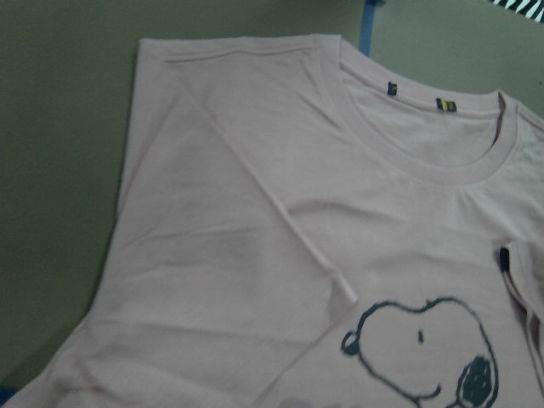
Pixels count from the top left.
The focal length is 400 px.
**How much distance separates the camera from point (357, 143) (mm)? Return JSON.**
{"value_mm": 299}

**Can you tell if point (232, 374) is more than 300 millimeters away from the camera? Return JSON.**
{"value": false}

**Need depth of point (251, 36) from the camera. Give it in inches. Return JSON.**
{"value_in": 11.7}

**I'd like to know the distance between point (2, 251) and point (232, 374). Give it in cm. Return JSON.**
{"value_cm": 14.4}

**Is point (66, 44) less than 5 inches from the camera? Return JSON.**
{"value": false}

